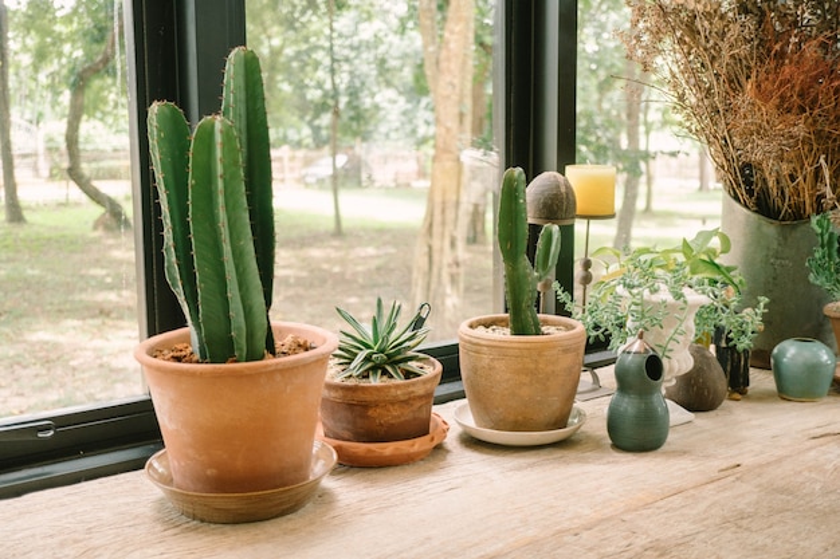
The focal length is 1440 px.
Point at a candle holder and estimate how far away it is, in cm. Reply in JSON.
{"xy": [585, 260], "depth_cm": 198.0}
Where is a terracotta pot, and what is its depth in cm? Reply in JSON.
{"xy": [239, 413], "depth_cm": 151.6}
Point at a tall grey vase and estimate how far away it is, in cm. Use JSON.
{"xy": [776, 276], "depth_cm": 204.6}
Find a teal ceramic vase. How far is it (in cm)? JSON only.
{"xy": [638, 401], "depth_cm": 173.2}
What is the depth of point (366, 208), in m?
2.267
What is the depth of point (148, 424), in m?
1.755
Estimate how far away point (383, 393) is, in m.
1.673
